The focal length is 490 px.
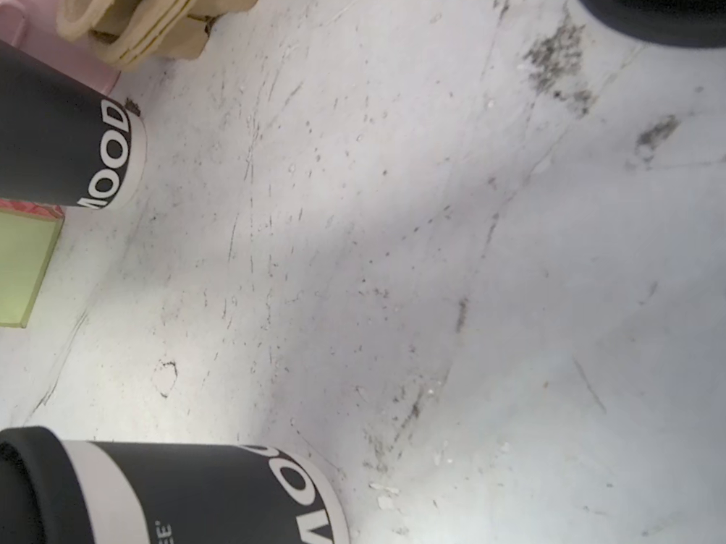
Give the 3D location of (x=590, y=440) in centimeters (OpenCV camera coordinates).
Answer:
(5.8, 4.3, 14.8)

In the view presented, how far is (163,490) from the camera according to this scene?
0.384ft

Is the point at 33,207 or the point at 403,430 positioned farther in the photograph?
the point at 33,207

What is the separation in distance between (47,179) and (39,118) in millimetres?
31

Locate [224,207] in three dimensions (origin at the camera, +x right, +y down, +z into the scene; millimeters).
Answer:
(-71, -31, 241)

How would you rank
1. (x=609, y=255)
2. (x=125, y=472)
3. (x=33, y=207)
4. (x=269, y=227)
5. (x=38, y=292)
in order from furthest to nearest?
(x=38, y=292) > (x=33, y=207) > (x=269, y=227) > (x=609, y=255) > (x=125, y=472)

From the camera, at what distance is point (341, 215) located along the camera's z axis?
202mm

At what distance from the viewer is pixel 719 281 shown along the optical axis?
141mm

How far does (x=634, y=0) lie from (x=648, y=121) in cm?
2.9

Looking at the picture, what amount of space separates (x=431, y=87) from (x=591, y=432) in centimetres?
11.5

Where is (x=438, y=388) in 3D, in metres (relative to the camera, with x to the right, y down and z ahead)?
(0.023, 0.037, 0.172)

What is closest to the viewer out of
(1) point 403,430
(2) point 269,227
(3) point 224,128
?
(1) point 403,430

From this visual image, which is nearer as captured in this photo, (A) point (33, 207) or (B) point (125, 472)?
(B) point (125, 472)

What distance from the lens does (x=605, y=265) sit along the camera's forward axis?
15.3 centimetres

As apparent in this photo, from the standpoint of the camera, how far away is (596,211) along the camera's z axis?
0.511ft

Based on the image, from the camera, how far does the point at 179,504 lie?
4.65 inches

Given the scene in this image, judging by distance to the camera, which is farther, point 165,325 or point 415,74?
point 165,325

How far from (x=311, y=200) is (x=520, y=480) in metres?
0.122

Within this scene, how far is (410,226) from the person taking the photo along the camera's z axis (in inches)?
7.27

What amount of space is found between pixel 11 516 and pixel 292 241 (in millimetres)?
147

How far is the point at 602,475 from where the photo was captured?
14.6cm

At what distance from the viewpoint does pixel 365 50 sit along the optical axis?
206 mm

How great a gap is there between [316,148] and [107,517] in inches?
6.19
